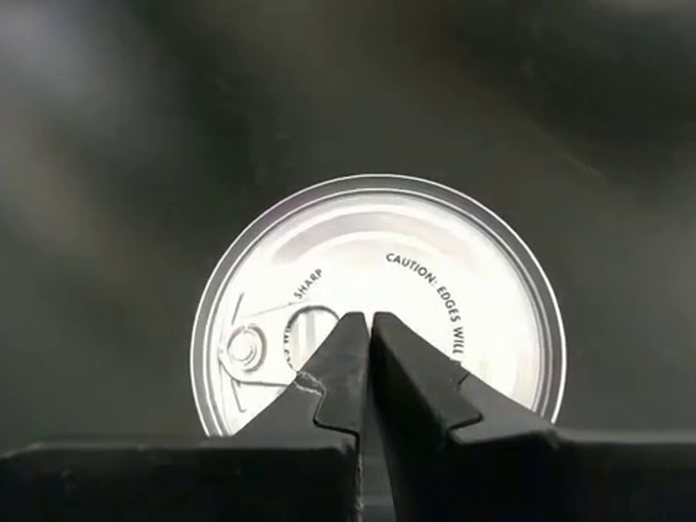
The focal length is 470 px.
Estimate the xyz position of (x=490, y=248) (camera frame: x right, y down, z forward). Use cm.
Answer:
(3.7, -0.3, 12.4)

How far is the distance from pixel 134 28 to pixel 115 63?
0.02 meters

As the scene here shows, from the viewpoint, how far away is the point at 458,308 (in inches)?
4.80

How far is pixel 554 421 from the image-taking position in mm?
127

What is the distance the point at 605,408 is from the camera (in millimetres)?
128

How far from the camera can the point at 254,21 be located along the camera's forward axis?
21.1 cm

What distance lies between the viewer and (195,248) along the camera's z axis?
0.17 meters

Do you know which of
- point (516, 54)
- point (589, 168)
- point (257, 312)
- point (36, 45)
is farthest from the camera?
point (36, 45)

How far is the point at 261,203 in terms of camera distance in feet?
0.56

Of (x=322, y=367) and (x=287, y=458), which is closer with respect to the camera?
(x=287, y=458)

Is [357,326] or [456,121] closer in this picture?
[357,326]

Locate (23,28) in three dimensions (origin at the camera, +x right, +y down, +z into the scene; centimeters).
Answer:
(-16.8, -12.1, 23.7)

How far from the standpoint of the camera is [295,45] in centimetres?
20.1

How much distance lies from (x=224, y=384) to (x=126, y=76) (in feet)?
0.54

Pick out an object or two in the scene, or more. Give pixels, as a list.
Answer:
- silver lid (376, 303)

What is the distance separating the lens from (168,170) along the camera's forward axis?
184 millimetres

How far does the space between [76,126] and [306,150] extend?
0.11 metres

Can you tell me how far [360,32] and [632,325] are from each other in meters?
0.15
